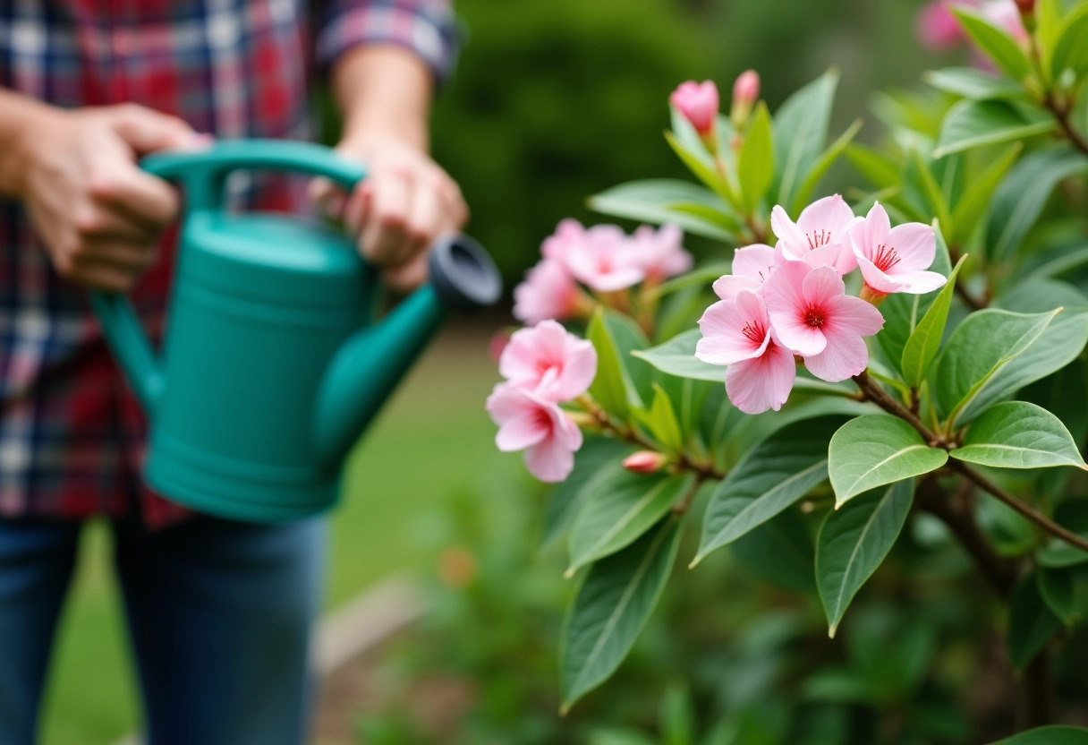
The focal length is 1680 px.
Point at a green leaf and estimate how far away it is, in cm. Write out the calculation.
Pixel: (614, 609)
Edges: (564, 711), (670, 518)
Size in pixels = √((670 − 564)² + (711 − 518)²) = 220 px
Physical size ≈ 9.8 cm
Depth = focal length × physical size ÷ size in pixels = 1680 × 9.8 ÷ 220 = 74.8 cm
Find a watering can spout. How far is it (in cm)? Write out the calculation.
Pixel: (397, 344)
Edges: (315, 441), (482, 248)
Size in pixels = √((482 − 315)² + (441 − 248)²) = 255 px
Physical size ≈ 14.3 cm
Depth = focal length × physical size ÷ size in pixels = 1680 × 14.3 ÷ 255 = 94.2 cm
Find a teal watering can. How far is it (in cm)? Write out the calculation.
Pixel: (271, 340)
Edges: (206, 509), (343, 160)
Size in pixels = √((343 − 206)² + (509 − 160)²) = 375 px
Physical size ≈ 21.2 cm
Depth = focal length × physical size ÷ size in pixels = 1680 × 21.2 ÷ 375 = 95.0 cm
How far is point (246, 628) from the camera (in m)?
1.09
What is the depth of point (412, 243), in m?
0.95
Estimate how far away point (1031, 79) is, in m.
0.81
